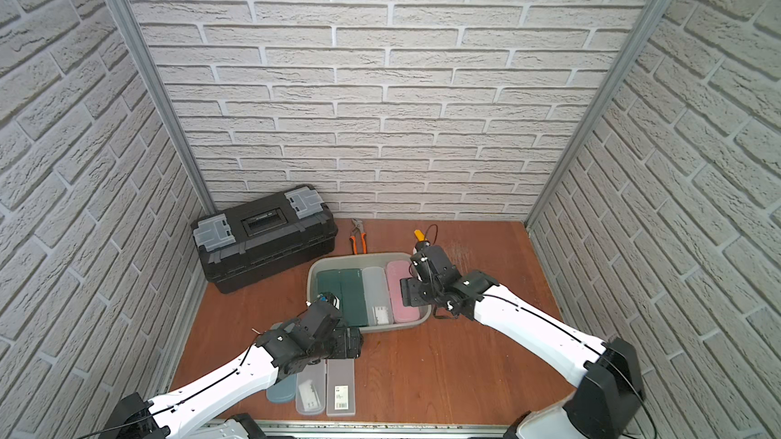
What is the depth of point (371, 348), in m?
0.928
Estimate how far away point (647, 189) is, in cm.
76.6
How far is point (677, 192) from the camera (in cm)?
69.1
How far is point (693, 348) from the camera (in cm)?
65.9
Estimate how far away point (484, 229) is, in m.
1.228
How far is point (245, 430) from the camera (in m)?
0.651
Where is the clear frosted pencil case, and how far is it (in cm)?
(376, 304), 99.5 cm
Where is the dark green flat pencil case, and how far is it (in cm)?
(353, 305), 97.9 cm
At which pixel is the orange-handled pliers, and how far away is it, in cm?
(358, 230), 119.9 cm
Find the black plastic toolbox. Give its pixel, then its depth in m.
(242, 248), 0.930 m
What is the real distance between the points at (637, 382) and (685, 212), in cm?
44.6
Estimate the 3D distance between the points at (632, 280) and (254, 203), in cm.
104.5
